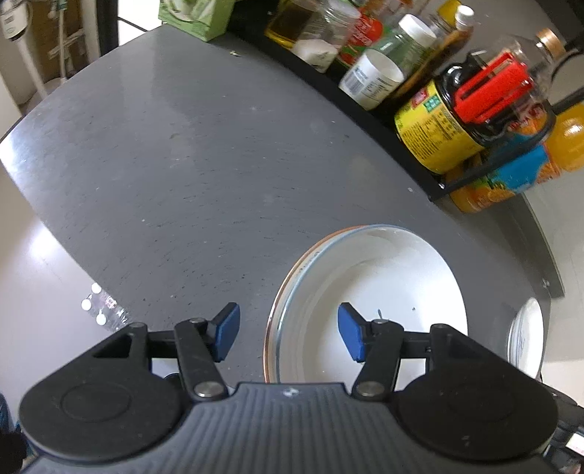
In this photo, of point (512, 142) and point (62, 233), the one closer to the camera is point (62, 233).
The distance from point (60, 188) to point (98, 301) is 0.10m.
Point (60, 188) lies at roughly 0.17m from the camera.
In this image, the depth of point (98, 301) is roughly 0.16m.
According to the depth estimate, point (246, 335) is 0.20m from the camera.
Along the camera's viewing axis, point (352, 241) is 0.20m out.
